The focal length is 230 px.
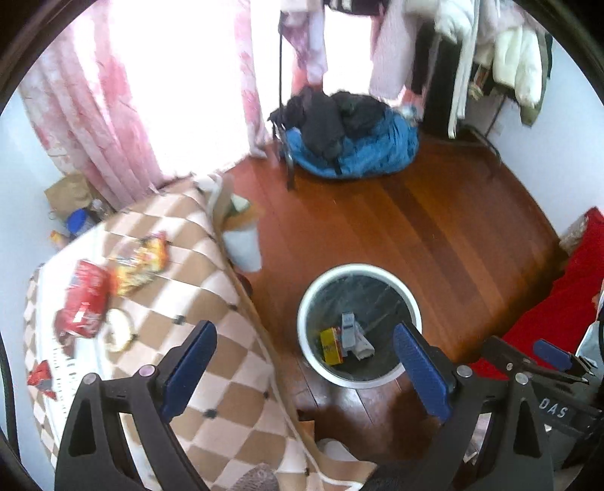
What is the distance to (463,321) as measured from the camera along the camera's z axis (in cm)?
66.6

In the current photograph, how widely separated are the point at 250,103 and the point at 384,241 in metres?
0.76

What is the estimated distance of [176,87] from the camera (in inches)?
21.86

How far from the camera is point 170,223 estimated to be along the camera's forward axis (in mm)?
332

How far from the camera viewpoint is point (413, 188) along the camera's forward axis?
0.95m

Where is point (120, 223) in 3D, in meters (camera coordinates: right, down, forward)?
(-0.344, -0.063, 0.337)

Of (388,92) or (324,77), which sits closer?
(388,92)

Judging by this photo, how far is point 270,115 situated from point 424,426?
1.34 m

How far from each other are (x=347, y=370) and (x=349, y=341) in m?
0.08

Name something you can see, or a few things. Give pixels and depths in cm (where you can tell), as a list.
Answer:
- paper bag (69,190)
- white-rimmed bin (307,298): 44.4 cm
- yellow box (332,344): 59.5 cm
- yellow-red snack wrapper (142,263): 28.9 cm
- checked tablecloth (211,377): 23.1 cm
- red packet (84,298)

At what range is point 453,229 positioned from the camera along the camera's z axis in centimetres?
85.0

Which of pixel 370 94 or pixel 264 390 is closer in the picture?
pixel 264 390

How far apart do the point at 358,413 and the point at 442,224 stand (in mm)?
800

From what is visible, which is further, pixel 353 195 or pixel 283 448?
pixel 353 195

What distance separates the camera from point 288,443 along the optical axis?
0.21m

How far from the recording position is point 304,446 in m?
0.24

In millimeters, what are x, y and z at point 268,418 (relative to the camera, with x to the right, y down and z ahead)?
(-39, 187, 220)

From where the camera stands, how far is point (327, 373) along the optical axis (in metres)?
0.38
